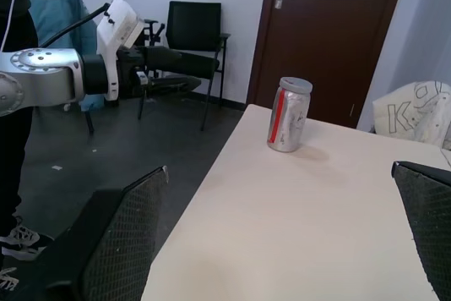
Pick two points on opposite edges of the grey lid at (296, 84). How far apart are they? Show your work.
True size ≈ 4.8 cm
Opposite edges: (281, 81), (312, 89)
Size in the image = √((312 − 281)² + (89 − 81)²) = 32 px
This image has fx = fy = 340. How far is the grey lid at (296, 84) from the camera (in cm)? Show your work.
Distance = focal length × true size / size in the image = 340 × 4.8 / 32 = 51.0 cm
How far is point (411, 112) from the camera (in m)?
1.383
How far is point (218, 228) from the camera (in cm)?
35.5
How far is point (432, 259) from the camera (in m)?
0.082
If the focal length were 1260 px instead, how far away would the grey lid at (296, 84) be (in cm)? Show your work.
Distance = focal length × true size / size in the image = 1260 × 4.8 / 32 = 189.0 cm
